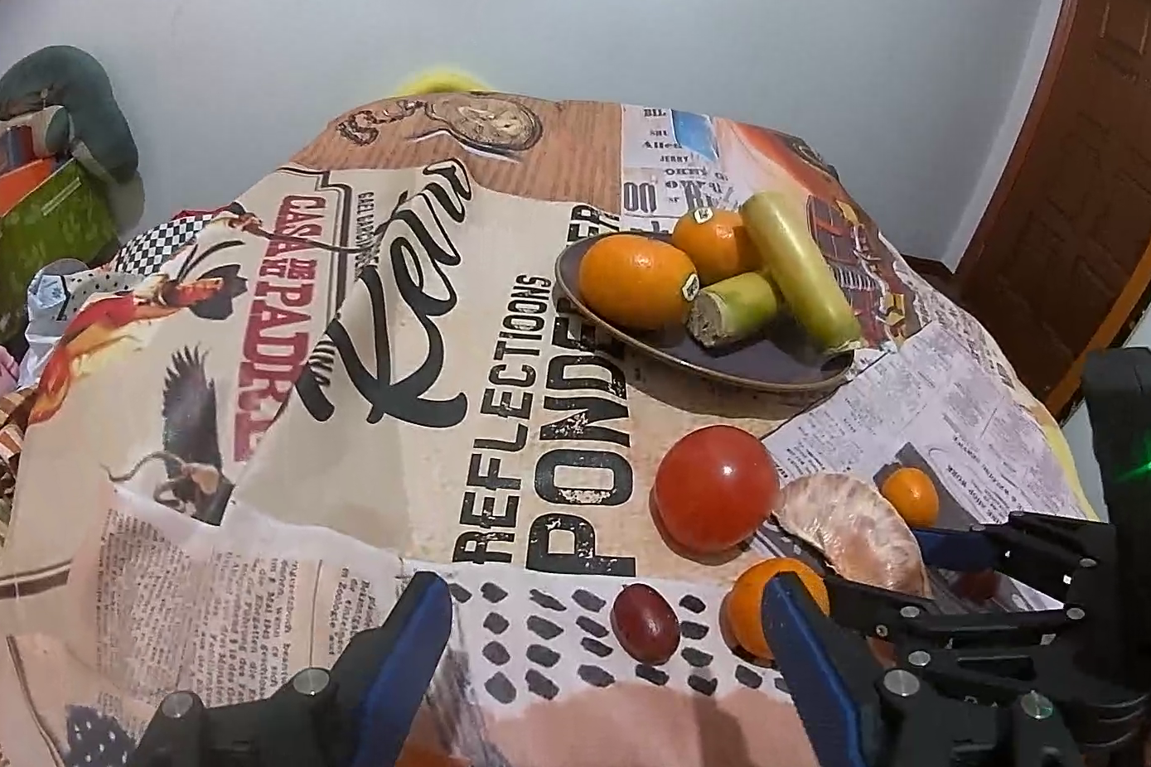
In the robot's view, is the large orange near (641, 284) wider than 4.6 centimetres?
Yes

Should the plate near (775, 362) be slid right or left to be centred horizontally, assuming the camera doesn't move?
Left

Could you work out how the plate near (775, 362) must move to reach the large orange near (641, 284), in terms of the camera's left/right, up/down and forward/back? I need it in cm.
Left 8.3 centimetres, then up 3.0 centimetres, then back 4.9 centimetres

